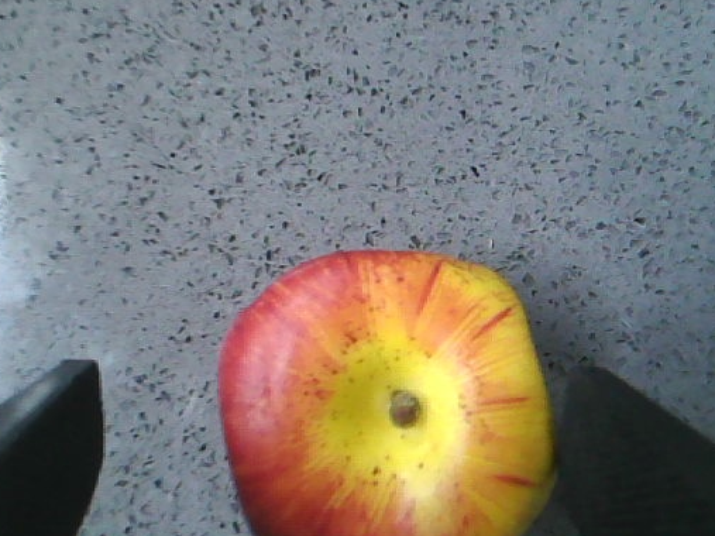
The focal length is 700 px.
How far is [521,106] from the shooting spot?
0.641 feet

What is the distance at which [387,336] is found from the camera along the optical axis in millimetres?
124

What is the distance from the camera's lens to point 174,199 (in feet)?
0.621

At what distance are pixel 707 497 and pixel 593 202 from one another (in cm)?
12.4

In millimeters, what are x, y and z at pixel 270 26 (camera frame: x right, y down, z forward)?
(-25, -69, 196)

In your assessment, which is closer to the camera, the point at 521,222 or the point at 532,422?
the point at 532,422

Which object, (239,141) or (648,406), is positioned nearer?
(648,406)

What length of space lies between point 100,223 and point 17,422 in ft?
0.339

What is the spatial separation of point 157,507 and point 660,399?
0.435 ft

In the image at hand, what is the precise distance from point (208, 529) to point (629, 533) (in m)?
0.117

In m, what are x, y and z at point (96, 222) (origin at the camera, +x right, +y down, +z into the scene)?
(-0.071, -0.013, 0.188)

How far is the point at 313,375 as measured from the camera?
0.403 feet

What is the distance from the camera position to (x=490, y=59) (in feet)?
0.646

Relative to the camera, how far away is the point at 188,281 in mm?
187

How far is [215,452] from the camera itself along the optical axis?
18.1cm

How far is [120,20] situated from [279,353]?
12.4cm

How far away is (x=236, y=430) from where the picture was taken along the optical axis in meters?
0.126

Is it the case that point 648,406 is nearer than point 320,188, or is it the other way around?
point 648,406

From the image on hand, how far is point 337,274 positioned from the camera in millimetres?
130

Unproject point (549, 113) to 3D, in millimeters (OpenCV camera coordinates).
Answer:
(54, -43, 195)
